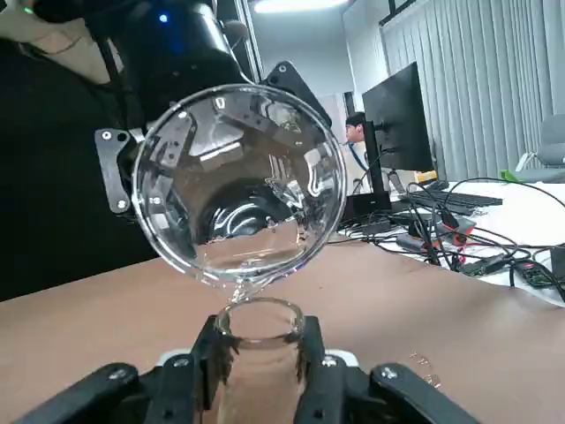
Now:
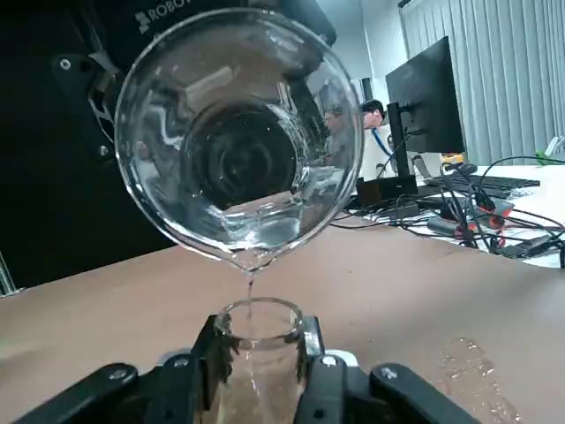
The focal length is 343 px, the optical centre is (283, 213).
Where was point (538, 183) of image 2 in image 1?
[500, 201]
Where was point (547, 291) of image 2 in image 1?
[496, 307]
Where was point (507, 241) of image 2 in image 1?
[467, 259]
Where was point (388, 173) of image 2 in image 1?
[364, 188]
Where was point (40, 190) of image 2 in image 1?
[14, 201]
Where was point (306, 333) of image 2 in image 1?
moved
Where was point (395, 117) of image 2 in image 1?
[370, 134]
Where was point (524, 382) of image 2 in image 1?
[465, 394]
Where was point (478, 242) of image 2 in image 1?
[441, 259]
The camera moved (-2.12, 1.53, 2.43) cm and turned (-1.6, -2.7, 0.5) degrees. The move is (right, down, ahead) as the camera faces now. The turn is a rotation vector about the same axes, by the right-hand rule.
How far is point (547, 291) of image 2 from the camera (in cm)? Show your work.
In image 1: (496, 307)
Lens distortion: small
With the camera's turn undone = (496, 307) rotated by (1.6, 2.7, -0.5) degrees = (518, 298)
Disparity in x = 518 - 547 = -29 px
Pixels from centre = 518 - 283 = 235 px
Depth = (focal length * move right - pixels from centre * move ahead) / disparity = (343 * (-2.12) - 235 * 2.43) / (-29) = (-727.16 - 571.05) / (-29) = -1298.21 / (-29) = 44.8 cm
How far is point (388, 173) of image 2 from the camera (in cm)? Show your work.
In image 1: (364, 188)
Lens distortion: small
With the camera's turn undone = (364, 188) rotated by (1.6, 2.7, -0.5) degrees = (381, 177)
Disparity in x = 381 - 388 = -7 px, too small to triangulate
Depth by eye: about 150.4 cm
